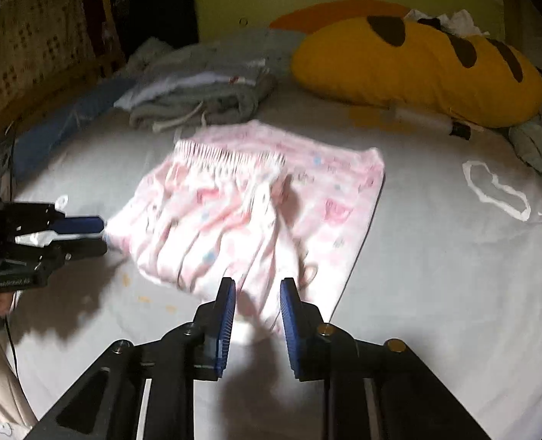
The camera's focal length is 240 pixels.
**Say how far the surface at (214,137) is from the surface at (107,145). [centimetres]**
Approximately 29.6cm.

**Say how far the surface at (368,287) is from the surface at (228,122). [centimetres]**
Approximately 36.5cm.

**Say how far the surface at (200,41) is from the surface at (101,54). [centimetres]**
Approximately 59.3cm.

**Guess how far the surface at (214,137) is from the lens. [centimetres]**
Approximately 29.7cm.

